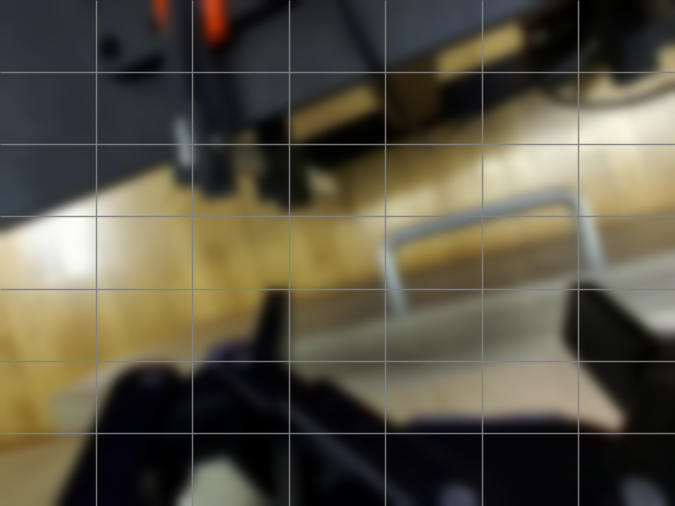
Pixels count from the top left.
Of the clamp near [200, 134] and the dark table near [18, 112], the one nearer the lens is the clamp.
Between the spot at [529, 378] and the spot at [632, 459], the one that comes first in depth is the spot at [632, 459].
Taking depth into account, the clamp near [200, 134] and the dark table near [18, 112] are 12.9 cm apart.
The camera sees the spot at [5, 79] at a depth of 27.2 cm.
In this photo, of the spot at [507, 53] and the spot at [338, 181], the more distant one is the spot at [338, 181].
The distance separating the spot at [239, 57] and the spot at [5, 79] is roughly 13.1 cm.
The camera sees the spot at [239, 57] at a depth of 24.9 cm.
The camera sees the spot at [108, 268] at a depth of 111.7 cm.
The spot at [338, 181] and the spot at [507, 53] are 36.8 cm apart.
